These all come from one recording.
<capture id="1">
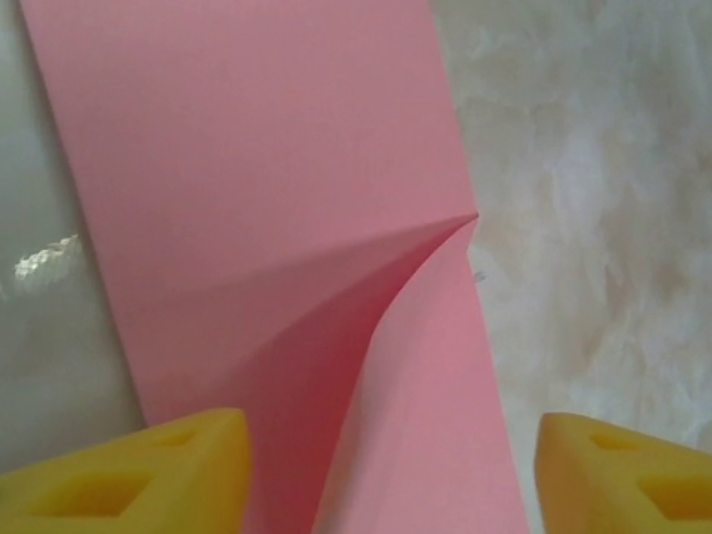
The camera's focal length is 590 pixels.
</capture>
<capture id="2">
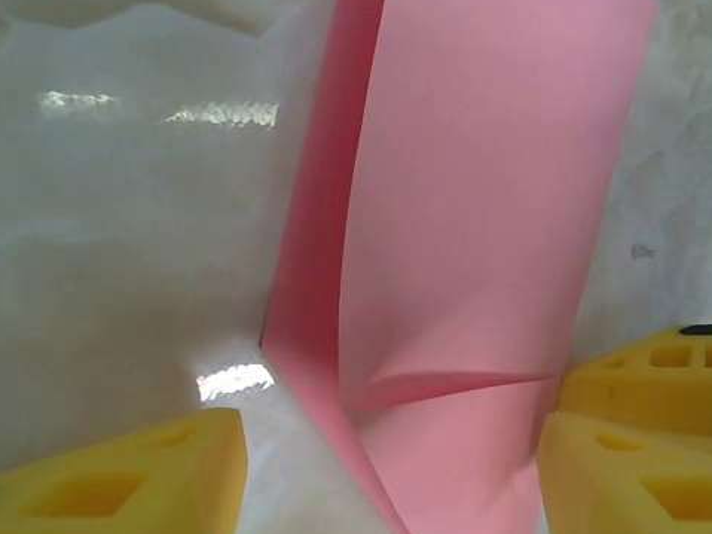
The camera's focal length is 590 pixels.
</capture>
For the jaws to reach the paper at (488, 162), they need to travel 2.0 cm right, 2.8 cm up and 5.1 cm forward.
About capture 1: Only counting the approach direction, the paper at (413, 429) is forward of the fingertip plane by 4.3 cm.
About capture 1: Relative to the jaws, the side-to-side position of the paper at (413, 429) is 0.5 cm right.
